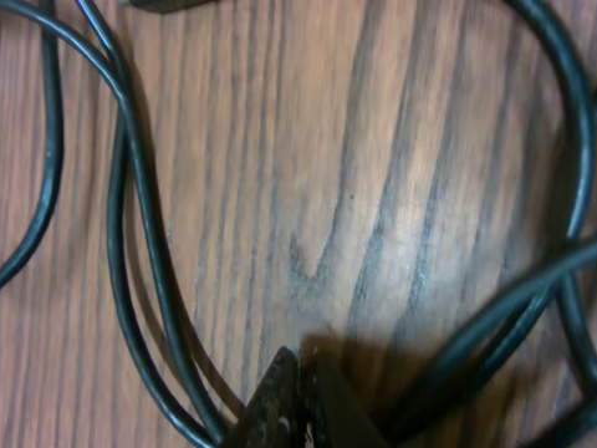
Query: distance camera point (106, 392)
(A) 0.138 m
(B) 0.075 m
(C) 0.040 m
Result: A
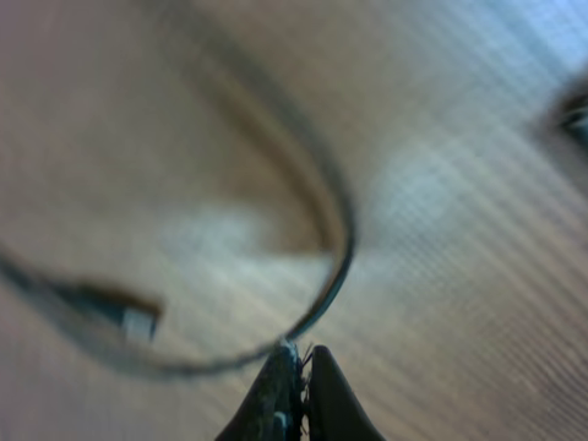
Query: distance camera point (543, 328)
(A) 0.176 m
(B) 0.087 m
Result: A
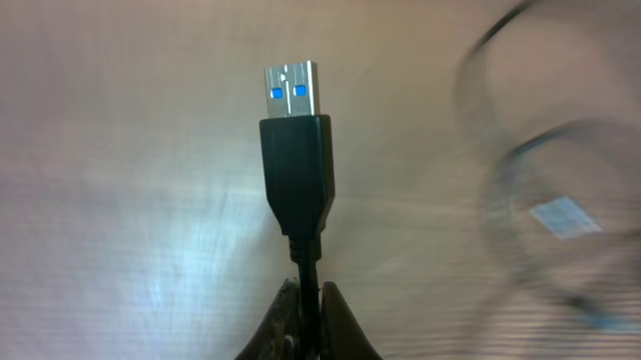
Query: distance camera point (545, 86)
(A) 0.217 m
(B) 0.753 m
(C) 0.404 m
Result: A
